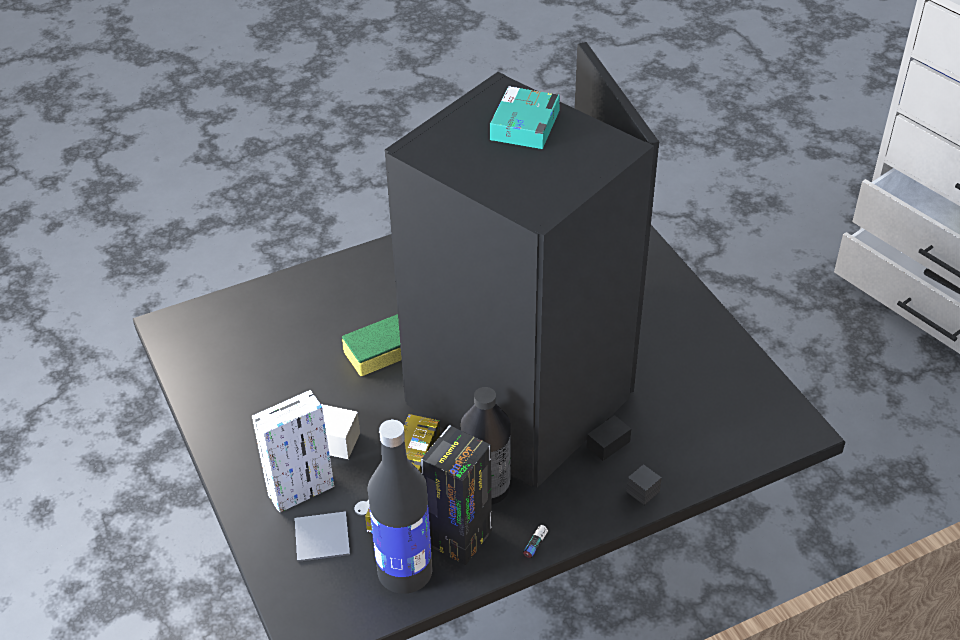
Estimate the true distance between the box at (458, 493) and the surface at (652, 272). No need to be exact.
About 69 cm
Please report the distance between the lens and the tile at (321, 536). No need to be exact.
About 187 cm
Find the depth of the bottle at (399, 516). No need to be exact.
About 168 cm
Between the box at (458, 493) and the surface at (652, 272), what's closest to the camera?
The box at (458, 493)
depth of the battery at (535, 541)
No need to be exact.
About 185 cm
